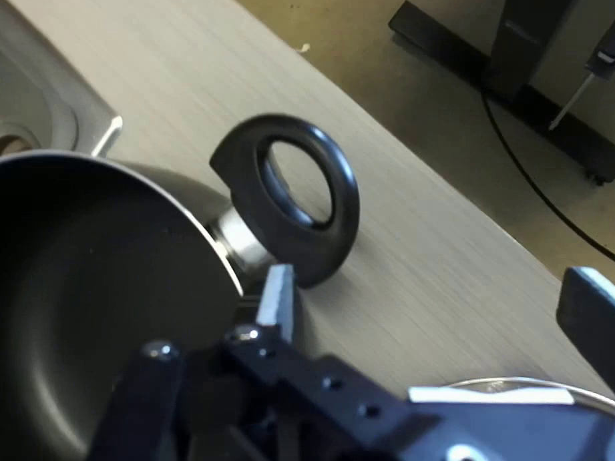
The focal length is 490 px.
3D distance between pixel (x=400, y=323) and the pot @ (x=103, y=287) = 8 in.
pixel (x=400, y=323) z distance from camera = 12 in.
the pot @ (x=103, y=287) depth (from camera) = 14 in.
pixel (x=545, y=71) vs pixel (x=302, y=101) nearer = Pixel (x=302, y=101).
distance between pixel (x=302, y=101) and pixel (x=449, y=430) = 11 in.
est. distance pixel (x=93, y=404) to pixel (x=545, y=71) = 49 in.
